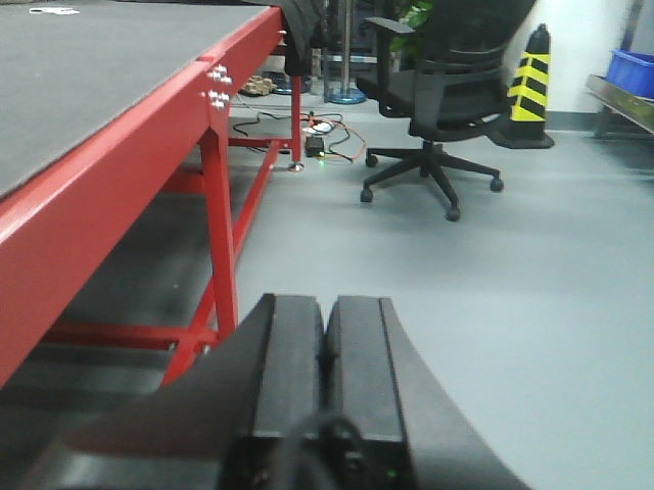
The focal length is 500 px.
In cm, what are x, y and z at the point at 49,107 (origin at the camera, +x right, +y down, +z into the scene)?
(-30.7, -13.3, 58.9)

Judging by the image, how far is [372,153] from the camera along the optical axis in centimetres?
245.6

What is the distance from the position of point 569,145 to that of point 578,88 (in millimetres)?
344

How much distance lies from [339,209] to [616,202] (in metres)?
1.238

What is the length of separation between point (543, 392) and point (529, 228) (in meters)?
0.891

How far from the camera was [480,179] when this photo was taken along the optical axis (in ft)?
7.947

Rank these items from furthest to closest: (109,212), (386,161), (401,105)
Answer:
(386,161)
(401,105)
(109,212)

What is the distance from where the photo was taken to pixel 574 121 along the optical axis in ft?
9.928

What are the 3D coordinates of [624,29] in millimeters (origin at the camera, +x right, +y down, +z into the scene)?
(1622, -1015, 2659)

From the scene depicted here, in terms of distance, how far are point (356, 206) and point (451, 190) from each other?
0.390m

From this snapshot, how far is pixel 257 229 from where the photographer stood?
1919 mm

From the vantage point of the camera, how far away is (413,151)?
2.309 m

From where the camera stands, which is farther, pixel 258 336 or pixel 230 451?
pixel 258 336

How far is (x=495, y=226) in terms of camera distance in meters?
2.008

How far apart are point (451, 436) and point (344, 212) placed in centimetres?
198.3

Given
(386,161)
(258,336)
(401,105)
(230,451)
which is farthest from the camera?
(386,161)

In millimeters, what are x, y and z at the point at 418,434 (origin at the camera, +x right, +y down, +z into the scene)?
(15, 32, 76)

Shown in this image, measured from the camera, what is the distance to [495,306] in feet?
5.115

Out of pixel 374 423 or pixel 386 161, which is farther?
pixel 386 161

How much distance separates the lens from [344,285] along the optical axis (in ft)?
5.331

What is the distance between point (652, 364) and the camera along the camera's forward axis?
136.5 centimetres

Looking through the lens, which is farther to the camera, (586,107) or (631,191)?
(586,107)

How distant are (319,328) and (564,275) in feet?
6.025
